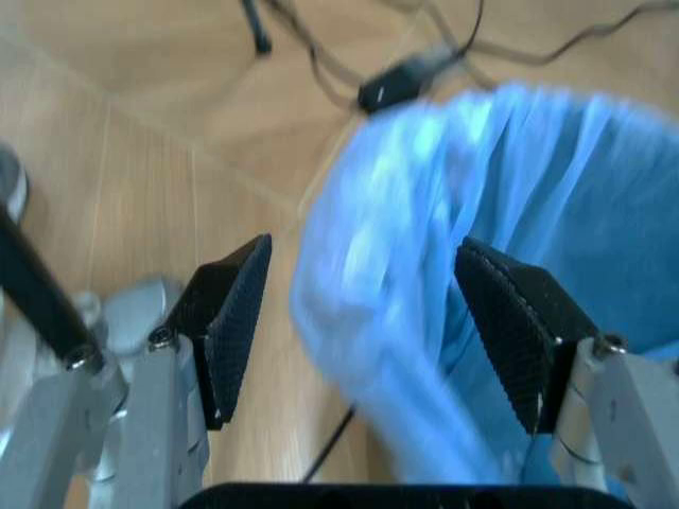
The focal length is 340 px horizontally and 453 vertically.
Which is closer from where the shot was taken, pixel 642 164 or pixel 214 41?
pixel 642 164

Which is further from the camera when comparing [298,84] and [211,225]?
[298,84]

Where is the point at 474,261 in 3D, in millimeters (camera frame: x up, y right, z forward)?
(-2, 50, 124)

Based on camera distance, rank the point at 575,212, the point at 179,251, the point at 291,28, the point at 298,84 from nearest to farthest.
the point at 575,212 → the point at 179,251 → the point at 298,84 → the point at 291,28

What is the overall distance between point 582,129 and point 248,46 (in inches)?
24.90

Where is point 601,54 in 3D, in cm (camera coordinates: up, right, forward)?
(28.8, 50.3, 65.1)

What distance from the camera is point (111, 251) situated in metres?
0.47

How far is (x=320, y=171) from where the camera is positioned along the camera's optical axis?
53.4 cm

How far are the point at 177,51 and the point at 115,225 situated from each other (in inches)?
13.05

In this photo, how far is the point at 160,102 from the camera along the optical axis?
612 millimetres

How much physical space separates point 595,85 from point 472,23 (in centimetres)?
24.4

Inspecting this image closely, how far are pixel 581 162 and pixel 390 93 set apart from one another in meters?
0.39

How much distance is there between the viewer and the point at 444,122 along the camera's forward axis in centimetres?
19.3

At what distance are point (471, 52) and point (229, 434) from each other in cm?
64.6

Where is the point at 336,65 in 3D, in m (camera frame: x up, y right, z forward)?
(0.271, -0.002, 0.650)

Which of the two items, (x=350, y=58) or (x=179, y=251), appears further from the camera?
(x=350, y=58)

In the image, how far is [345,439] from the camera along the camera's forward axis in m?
0.36

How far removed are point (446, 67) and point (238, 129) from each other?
0.39m

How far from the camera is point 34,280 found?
0.18m

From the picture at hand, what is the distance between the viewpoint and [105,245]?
47.5cm

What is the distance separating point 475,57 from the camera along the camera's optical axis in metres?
0.65

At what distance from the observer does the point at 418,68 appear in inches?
23.25

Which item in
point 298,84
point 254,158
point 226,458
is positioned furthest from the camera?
point 298,84
